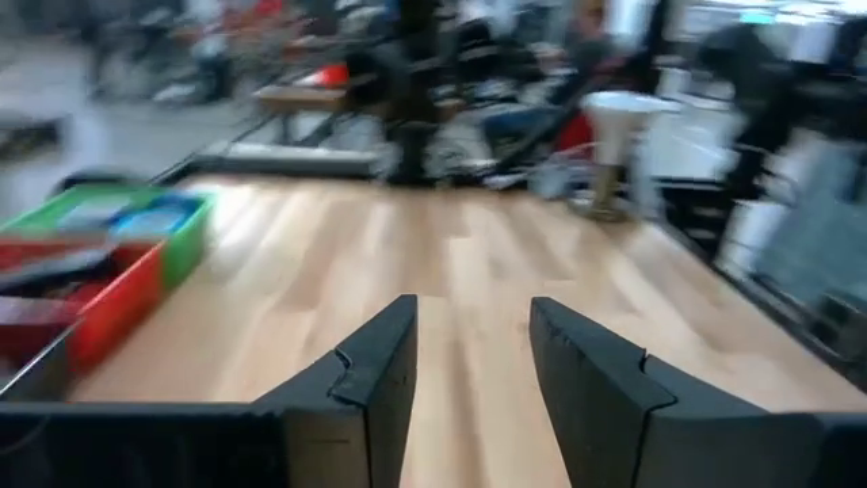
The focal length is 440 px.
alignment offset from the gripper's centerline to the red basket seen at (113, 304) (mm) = 251 left; 93 down
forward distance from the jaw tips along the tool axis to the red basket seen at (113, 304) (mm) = 192
